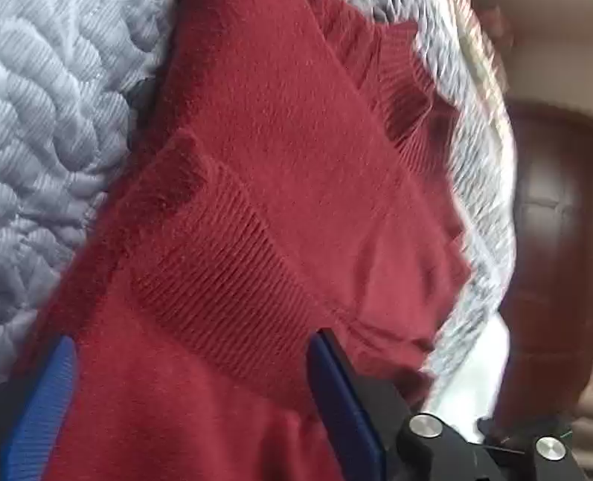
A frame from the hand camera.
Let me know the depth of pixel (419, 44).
0.386 m
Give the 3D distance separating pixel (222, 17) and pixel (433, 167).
0.297 m
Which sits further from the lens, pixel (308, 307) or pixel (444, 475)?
Pixel (308, 307)
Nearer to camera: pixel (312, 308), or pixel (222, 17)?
Pixel (222, 17)
